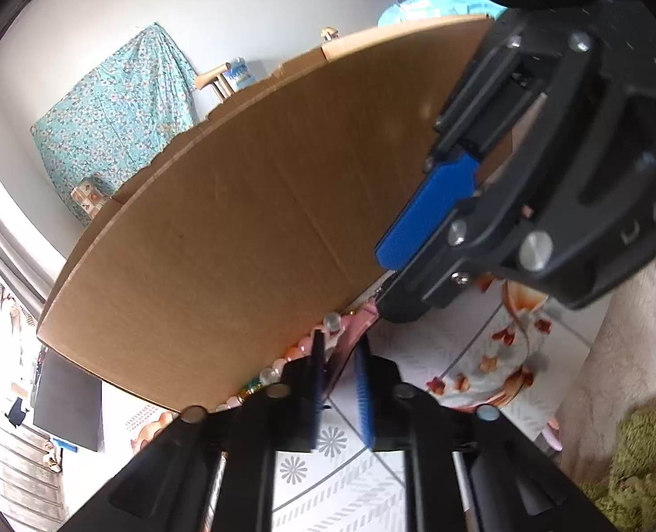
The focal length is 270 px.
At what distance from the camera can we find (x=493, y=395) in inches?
3.22

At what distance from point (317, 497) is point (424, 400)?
2.49 inches

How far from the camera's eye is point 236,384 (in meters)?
0.14

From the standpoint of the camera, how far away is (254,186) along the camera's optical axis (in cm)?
8.8

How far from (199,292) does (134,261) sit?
0.03m

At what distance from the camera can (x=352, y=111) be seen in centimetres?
9.0

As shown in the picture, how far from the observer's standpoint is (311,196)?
4.03 inches

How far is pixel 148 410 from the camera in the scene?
0.15 meters

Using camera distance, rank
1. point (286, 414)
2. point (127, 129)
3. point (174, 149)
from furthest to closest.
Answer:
1. point (127, 129)
2. point (174, 149)
3. point (286, 414)

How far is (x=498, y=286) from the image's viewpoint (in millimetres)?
108

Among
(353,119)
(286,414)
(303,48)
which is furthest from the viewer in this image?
(303,48)

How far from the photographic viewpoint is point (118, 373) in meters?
0.09

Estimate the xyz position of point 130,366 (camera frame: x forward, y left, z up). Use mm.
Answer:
(93, 89, -44)

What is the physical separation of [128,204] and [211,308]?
0.176ft

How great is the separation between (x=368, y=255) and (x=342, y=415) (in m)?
0.08

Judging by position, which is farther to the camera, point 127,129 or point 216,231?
point 127,129

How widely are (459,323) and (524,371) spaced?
0.119 ft

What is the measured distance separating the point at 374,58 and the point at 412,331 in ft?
0.38

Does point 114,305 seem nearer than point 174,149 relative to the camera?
Yes

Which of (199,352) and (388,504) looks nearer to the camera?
(388,504)

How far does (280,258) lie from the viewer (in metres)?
0.11

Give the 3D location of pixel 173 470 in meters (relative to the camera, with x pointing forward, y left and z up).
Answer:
(0.044, 0.038, -0.049)

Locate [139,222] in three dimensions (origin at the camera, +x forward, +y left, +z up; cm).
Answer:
(7.2, 6.0, 1.4)
